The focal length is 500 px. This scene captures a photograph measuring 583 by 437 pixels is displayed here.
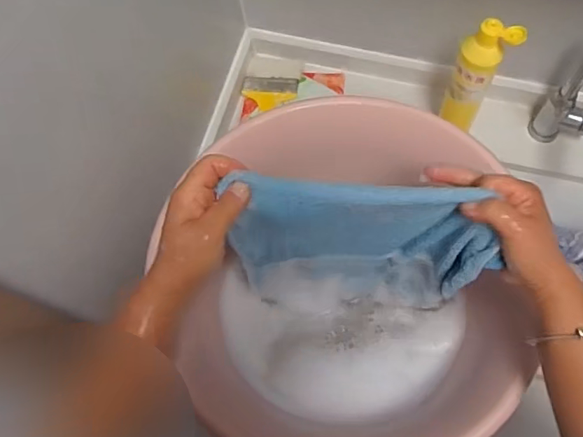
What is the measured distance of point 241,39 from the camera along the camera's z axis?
0.838 m

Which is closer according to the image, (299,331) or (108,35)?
(108,35)

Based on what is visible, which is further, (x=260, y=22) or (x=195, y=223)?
(x=260, y=22)

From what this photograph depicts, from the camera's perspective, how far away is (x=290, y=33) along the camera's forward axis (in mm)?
874

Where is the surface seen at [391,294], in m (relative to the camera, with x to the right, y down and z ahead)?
(0.136, 0.103, 0.656)

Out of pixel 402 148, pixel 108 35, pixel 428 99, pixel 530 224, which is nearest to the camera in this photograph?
pixel 530 224

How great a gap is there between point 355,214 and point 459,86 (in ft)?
1.114

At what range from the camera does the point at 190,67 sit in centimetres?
68.6

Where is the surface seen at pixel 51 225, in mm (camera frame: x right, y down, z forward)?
(-218, 8, 474)

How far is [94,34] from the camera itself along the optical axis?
1.574 ft

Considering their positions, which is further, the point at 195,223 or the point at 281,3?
the point at 281,3

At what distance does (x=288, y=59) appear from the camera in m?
0.884

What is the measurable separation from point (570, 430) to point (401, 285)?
27.8 centimetres

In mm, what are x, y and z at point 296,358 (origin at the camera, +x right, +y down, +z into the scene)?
(8, 183, 638)

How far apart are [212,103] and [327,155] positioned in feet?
0.815

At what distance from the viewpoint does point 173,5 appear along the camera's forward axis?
1.958 ft

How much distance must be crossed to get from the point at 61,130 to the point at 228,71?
40.3 cm

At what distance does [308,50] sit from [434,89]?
22.2cm

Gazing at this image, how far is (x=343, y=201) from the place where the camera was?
41.3cm

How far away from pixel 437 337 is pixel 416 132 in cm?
26.1

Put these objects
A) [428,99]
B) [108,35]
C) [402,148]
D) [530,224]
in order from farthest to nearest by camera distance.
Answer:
[428,99] > [402,148] > [108,35] > [530,224]

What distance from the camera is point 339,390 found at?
24.57 inches

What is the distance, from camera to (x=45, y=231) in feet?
1.539
